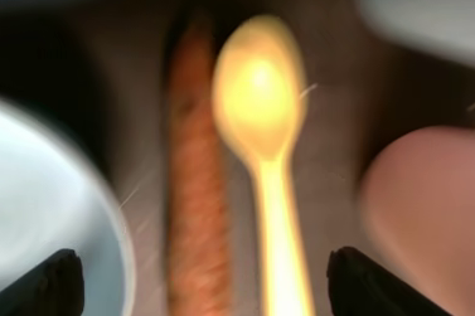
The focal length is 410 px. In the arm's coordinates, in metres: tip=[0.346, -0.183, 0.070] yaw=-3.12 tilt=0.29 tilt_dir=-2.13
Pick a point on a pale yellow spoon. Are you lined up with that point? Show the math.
Pale yellow spoon: at (258, 79)
Spot straight below the gripper: (174, 187)
Error right in the image ≈ 0.031 m
Error up in the image ≈ 0.038 m
Image right, in the arm's axes = (cos(yaw), sin(yaw)) = (cos(-3.12), sin(-3.12)) = (-1.000, -0.022)
Image up, in the arm's axes = (-sin(yaw), cos(yaw)) = (0.022, -1.000)
Move = error right · image right + error up · image up = 0.031 · (-1.000, -0.022) + 0.038 · (0.022, -1.000) = (-0.030, -0.039) m
Goal = tip + move = (0.346, -0.183) + (-0.030, -0.039) = (0.316, -0.222) m
Length of the move = √((-0.030)² + (-0.039)²) = 0.049 m
Lined up (within 0.02 m)? 0.049 ≥ 0.02, so no
